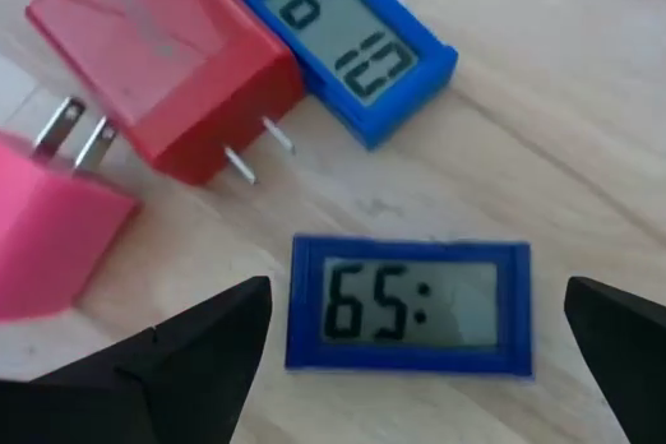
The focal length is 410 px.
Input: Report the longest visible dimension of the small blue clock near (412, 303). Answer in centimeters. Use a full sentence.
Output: The longest measurement of the small blue clock near (412, 303) is around 6.1 cm.
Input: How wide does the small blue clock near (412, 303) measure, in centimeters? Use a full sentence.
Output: From the image, the width of the small blue clock near (412, 303) is estimated at 3.1 cm.
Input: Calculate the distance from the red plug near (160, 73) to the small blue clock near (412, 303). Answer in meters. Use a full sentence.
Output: The distance from the red plug near (160, 73) to the small blue clock near (412, 303) is 0.082 m.
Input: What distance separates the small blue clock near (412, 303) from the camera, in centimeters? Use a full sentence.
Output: From the lens, the small blue clock near (412, 303) is about 10.5 cm away.
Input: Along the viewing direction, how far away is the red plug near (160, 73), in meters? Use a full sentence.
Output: From the lens, the red plug near (160, 73) is about 0.096 m away.
